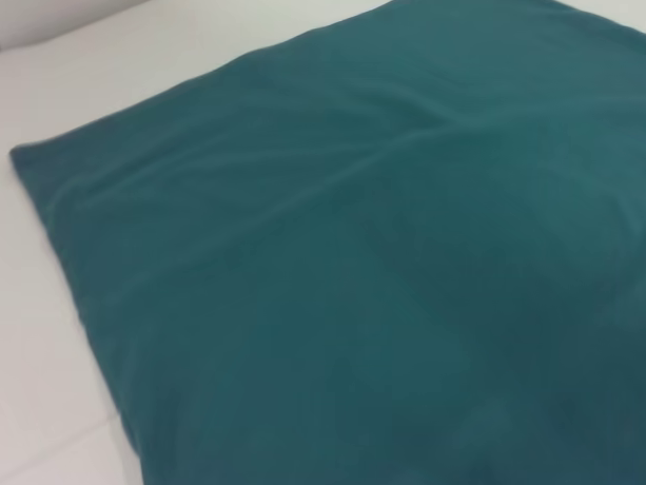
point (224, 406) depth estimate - 13.9 in
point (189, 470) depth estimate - 12.9 in
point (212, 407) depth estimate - 13.9 in
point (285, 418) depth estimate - 13.5 in
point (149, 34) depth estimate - 27.8 in
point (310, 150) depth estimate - 20.3 in
